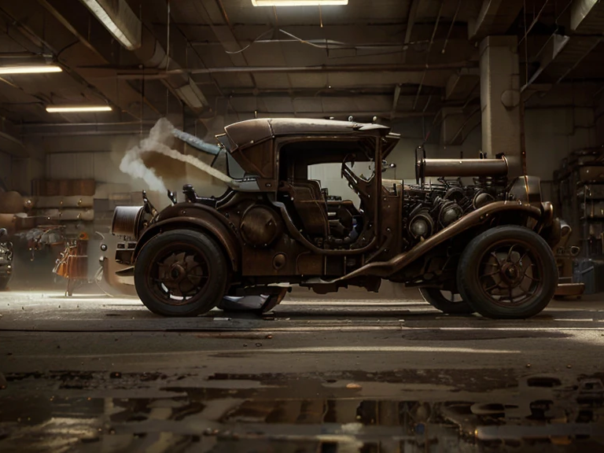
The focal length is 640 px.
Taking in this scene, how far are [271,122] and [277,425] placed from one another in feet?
15.7

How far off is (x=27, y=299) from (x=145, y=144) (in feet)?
30.4

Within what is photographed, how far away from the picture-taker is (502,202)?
5967 millimetres

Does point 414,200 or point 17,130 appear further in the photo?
point 17,130

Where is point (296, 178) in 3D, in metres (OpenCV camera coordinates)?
(-0.05, -0.49, 6.50)

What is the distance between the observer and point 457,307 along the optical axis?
694 centimetres

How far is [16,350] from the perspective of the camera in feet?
11.6

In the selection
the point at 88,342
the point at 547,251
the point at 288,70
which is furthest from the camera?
the point at 288,70

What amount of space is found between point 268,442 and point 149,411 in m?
0.53

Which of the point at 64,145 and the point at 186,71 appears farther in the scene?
the point at 64,145

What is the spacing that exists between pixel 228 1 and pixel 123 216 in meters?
7.36

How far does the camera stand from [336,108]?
19.4 metres

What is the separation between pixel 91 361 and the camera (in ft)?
10.3

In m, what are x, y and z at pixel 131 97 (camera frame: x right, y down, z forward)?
(-4.65, -3.54, 17.82)

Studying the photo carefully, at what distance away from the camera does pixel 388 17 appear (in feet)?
44.4

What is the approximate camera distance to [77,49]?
13712 mm

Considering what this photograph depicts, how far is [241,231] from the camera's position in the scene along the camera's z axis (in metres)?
6.17

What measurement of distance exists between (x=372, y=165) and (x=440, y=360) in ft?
11.5

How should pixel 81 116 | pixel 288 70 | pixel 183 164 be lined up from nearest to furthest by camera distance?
1. pixel 288 70
2. pixel 183 164
3. pixel 81 116

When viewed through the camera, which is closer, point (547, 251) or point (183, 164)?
point (547, 251)

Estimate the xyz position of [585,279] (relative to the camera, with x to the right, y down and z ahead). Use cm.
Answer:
(641, 120, 1414)

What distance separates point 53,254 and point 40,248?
91 centimetres

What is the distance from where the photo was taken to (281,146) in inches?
245
